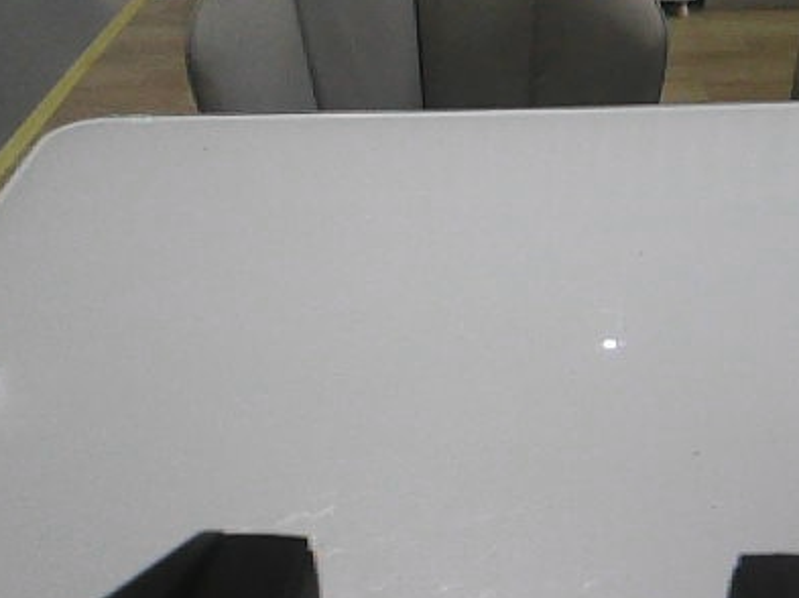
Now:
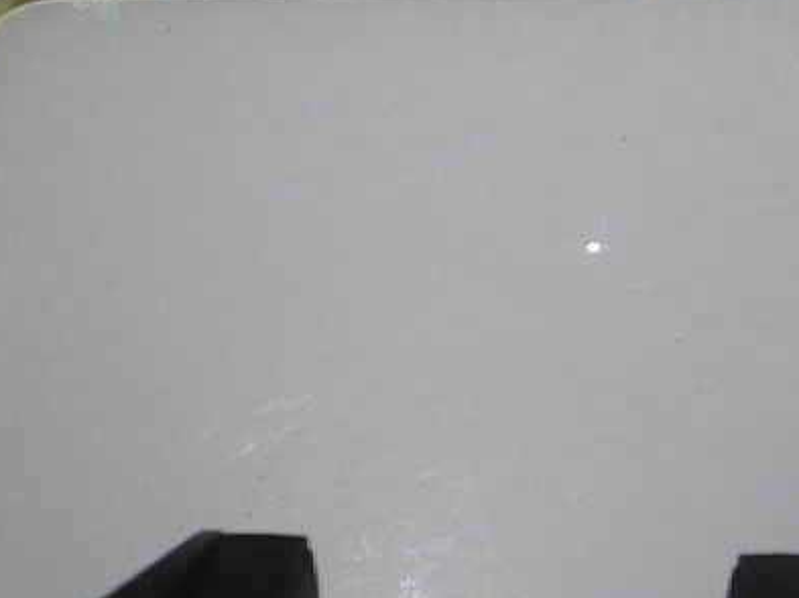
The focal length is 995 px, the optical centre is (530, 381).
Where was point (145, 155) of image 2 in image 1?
[178, 269]
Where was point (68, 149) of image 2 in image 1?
[105, 263]
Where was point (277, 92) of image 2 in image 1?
[306, 208]
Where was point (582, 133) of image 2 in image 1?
[600, 247]
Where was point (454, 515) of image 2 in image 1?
out of view
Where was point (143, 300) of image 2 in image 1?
[172, 411]
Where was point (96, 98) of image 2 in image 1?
[133, 214]
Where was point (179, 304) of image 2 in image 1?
[207, 415]
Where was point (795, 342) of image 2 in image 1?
out of view
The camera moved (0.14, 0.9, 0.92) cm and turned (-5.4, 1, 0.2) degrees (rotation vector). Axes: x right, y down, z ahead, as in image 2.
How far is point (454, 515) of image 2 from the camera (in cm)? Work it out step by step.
Same point in image 1: out of view, so can't triangulate
Depth ≈ 43.8 cm
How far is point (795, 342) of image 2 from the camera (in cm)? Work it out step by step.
Same point in image 1: out of view, so can't triangulate
Depth ≈ 51.8 cm
